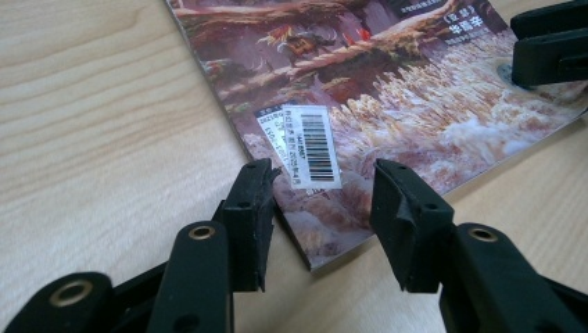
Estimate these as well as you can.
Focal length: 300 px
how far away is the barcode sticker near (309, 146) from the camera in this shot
Maybe 10.4 cm.
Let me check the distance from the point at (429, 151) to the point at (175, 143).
The distance is about 10.1 cm.
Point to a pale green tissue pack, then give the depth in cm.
No pale green tissue pack in view, so I can't say.
